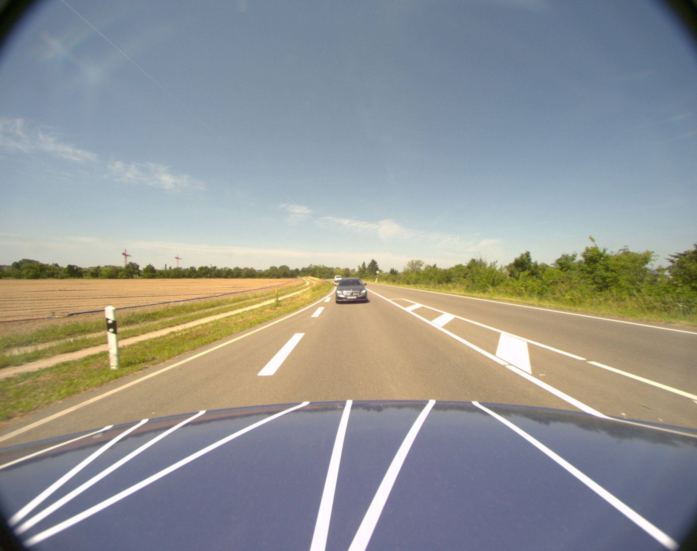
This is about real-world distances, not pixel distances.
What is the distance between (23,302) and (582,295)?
35780 mm

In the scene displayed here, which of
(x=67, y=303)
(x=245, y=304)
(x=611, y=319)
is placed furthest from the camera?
(x=67, y=303)

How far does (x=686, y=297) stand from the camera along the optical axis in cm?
912

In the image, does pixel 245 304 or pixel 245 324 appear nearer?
pixel 245 324

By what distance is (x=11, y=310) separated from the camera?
46.6 ft

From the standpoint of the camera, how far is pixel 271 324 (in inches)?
354

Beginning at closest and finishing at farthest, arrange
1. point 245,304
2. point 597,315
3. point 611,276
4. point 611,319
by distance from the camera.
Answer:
point 611,319 → point 597,315 → point 245,304 → point 611,276

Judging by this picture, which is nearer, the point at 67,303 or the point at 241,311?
the point at 241,311

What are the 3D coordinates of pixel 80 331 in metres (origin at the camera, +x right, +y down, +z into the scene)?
(-9.03, 1.79, 8.20)

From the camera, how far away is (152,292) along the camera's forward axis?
27752mm

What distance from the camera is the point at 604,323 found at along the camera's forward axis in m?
7.76

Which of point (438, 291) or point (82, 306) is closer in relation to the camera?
point (82, 306)

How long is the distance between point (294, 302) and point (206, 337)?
33.1 feet

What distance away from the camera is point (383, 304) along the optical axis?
1425 cm

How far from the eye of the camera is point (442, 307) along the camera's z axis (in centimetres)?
1206

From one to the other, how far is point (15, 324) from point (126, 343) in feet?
23.1

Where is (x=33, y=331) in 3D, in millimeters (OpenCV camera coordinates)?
(-10877, 1828, 8419)

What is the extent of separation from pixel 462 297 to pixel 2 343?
2013 cm

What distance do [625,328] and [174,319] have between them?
16.9m

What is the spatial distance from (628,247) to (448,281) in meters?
57.7

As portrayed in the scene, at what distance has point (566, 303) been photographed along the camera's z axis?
43.3 feet

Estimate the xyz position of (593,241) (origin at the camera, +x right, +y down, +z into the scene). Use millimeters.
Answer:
(22245, -3336, 22319)

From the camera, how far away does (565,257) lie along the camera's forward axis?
2588 centimetres
